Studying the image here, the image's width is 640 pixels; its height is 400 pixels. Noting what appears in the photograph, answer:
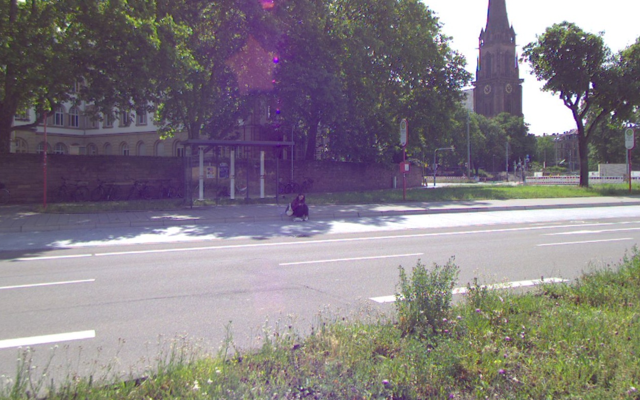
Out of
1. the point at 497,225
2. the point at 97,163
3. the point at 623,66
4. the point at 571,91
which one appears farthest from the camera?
the point at 571,91

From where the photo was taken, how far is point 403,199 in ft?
72.4

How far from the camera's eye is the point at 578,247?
10177 mm

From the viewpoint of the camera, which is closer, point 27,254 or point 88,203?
point 27,254

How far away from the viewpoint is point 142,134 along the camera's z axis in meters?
57.3

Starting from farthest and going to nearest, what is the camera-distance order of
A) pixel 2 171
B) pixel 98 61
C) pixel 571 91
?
1. pixel 571 91
2. pixel 2 171
3. pixel 98 61

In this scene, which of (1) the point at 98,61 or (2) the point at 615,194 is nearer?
(1) the point at 98,61

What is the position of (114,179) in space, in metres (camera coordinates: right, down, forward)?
(-10.63, -0.99, 25.15)

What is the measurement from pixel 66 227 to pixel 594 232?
547 inches

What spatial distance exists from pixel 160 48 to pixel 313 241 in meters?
11.6

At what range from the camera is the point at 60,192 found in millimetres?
23143

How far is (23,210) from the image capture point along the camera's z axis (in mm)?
16507

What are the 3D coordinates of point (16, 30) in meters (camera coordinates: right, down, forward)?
(-11.42, -6.07, 17.67)

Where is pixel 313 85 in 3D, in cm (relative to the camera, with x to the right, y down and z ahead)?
(-38, -615, 2777)

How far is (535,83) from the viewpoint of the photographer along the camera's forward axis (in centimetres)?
3677

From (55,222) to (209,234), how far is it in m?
4.88

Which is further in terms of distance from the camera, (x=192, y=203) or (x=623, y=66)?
(x=623, y=66)

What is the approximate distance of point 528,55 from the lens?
116 ft

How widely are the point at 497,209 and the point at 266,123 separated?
2685 cm

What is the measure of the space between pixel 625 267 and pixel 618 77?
31.9m

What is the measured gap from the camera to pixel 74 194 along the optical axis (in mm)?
23293

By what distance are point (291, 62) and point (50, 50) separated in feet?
45.4

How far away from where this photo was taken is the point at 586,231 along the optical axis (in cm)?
1317
